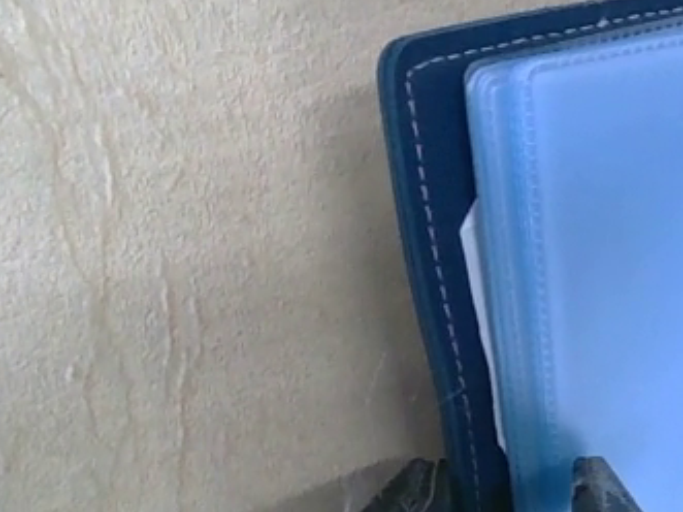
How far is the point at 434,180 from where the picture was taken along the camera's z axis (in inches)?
4.87

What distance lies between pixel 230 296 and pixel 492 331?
4.1 cm

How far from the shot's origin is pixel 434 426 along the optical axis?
156mm

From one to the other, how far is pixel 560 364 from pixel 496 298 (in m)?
0.02

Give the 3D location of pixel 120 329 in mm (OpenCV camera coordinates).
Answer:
(-31, 11, 142)

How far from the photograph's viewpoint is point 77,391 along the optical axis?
144mm

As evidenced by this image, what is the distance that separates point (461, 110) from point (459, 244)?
0.02 meters

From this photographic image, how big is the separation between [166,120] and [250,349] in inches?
1.44

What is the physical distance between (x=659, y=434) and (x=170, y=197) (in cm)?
8.8

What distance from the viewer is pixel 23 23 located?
13.0cm

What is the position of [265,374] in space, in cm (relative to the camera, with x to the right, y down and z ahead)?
(-1.1, 1.9, 14.8)

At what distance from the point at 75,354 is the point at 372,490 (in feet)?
0.17

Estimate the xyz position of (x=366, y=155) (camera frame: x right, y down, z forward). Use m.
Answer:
(0.004, -0.015, 0.141)

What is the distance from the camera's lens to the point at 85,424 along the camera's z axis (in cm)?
14.5

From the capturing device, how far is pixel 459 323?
13.0 cm

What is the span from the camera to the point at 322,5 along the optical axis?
0.14 meters

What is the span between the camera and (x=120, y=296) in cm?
14.1

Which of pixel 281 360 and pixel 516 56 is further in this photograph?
pixel 281 360

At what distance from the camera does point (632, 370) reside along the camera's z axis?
5.51 inches

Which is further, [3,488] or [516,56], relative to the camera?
[3,488]
